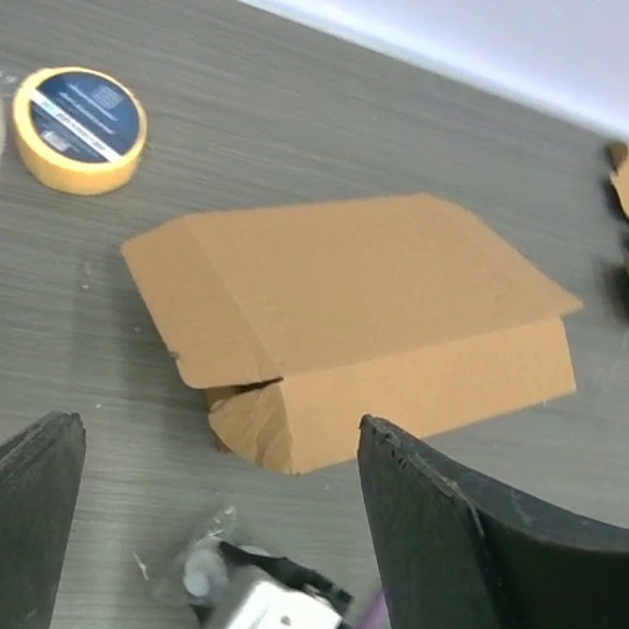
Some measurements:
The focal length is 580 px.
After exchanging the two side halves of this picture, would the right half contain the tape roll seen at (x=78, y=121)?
yes
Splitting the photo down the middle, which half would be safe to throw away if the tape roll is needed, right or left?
right
